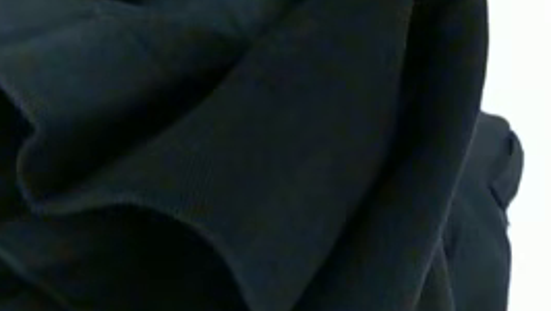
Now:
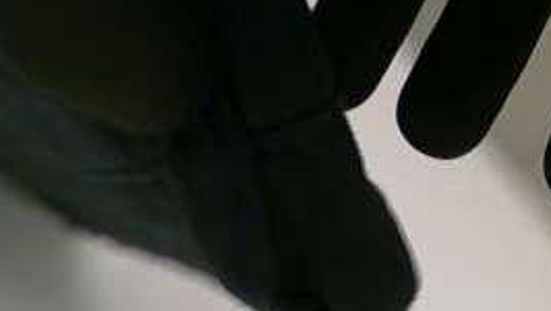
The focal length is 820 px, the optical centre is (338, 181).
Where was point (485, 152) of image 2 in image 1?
out of view
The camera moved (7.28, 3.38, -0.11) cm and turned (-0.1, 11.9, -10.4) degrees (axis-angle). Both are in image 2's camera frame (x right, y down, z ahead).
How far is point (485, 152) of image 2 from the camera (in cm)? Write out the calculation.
Match in image 1: out of view, so can't triangulate
Estimated depth ≈ 67.9 cm
